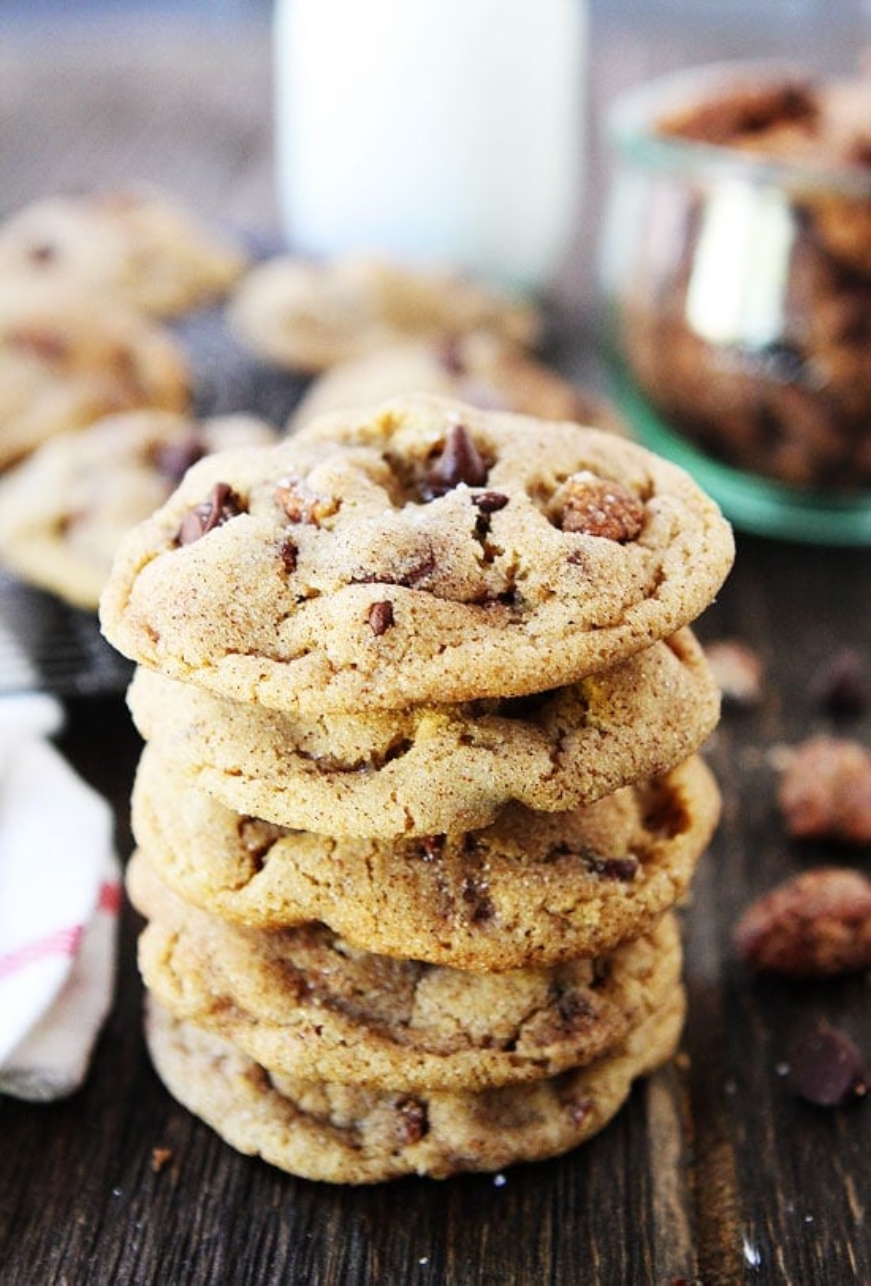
Q1. In the real world, how wide is the stack of cookies?
A: 72 millimetres
B: 30 millimetres
C: 47 millimetres
D: 112 millimetres
A1. A: 72 millimetres

Q2. Estimate the distance between the camera and the candied pecan at (599,507).
A: 103 millimetres
B: 170 millimetres
C: 280 millimetres
A2. C: 280 millimetres

Q3. Measure the straight-line distance from the candied pecan at (599,507) to the stack of cookies at (418,784).
A: 43 millimetres
B: 66 millimetres
C: 102 millimetres
A3. A: 43 millimetres

